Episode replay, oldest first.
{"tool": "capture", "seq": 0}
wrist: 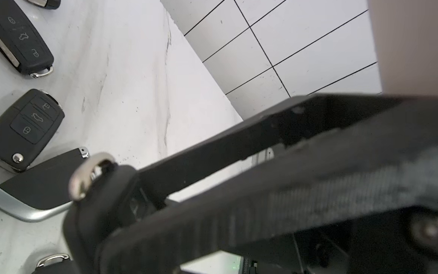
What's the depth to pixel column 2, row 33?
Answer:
0.176 meters
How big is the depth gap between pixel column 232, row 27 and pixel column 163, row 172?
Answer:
0.398 meters
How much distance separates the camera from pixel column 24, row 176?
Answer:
0.154 meters
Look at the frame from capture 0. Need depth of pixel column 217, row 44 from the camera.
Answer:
0.505 meters
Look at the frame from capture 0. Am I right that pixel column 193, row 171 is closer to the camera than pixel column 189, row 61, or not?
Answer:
yes
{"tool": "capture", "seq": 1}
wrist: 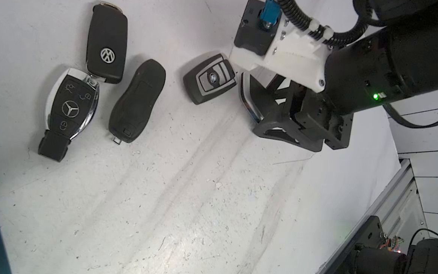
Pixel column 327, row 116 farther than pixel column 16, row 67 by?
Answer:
0.082 meters
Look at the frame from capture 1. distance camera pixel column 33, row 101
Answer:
0.183 meters
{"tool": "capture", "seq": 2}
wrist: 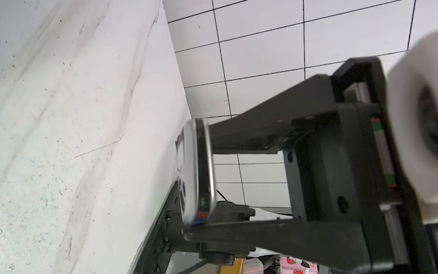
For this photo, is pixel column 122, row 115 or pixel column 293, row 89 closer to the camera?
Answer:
pixel column 293, row 89
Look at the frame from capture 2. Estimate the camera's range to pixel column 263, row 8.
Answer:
0.541 meters
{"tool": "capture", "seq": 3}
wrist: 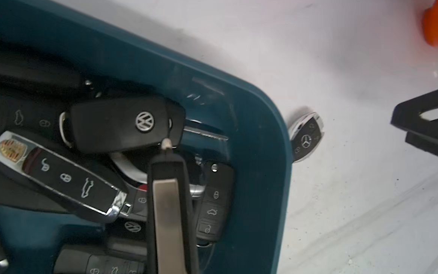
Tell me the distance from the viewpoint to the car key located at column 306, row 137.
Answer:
0.275 meters
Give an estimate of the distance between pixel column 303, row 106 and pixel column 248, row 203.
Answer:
0.136 meters
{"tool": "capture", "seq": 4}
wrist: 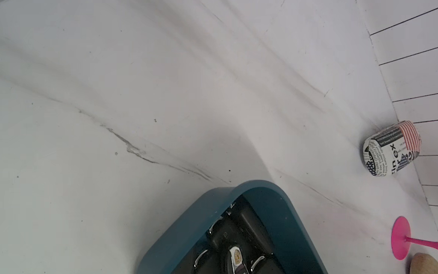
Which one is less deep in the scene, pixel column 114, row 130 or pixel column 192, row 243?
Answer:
pixel column 192, row 243
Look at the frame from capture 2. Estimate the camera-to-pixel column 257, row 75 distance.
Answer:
0.604 meters
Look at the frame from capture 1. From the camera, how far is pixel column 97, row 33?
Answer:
0.210 meters
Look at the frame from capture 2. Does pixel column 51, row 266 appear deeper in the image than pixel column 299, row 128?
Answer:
yes
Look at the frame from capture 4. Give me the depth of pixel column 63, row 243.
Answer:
0.175 meters
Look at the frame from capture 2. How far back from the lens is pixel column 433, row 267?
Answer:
0.116 meters
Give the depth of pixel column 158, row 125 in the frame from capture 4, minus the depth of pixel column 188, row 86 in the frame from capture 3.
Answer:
0.061 meters
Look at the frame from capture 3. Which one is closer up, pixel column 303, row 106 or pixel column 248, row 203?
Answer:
pixel column 248, row 203
